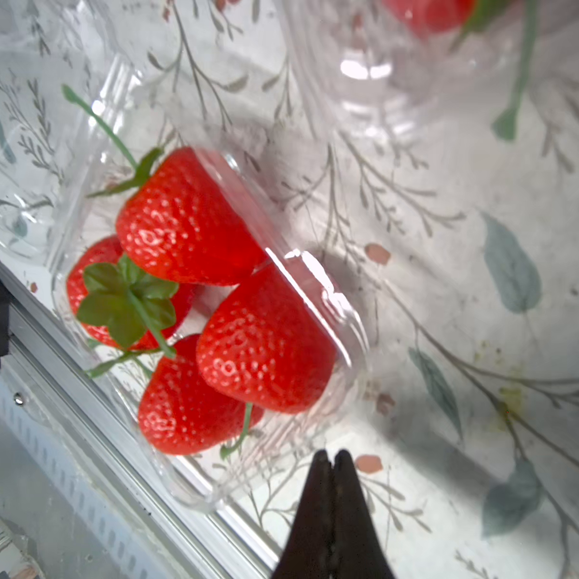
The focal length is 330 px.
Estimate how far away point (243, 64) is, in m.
0.104
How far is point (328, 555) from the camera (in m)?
0.063
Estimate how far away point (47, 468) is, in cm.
23.8
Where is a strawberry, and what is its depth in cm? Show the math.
Location: (188, 417)
Edge pixels: (157, 365), (212, 446)
Apparent size = sqrt((212 - 157)^2 + (446 - 365)^2) = 98 px
Real size ≈ 3.3 cm
Distance = focal length * real size / apparent size = 330 * 3.3 / 98 = 11.1 cm
